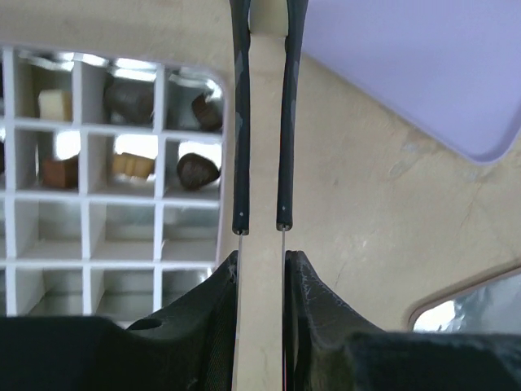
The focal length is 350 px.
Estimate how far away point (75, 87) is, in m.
0.21
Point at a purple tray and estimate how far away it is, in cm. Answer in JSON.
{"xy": [451, 60], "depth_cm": 31.8}
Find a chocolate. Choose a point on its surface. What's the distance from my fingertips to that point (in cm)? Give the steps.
Where the fingertips would meet: pixel (271, 258), depth ≈ 14.8 cm
Chocolate: pixel (197, 170), depth ≈ 27.1 cm
Forward = object depth - fingertip depth = 27.1 - 14.8 = 12.3 cm
Right of the fingertips ≈ -6.4 cm
Down from the fingertips ≈ -4.7 cm
Distance = √(forward² + right² + down²) = √(12.3² + (-6.4)² + (-4.7)²) = 14.6 cm
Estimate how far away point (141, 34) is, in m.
0.26
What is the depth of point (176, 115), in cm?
27.2
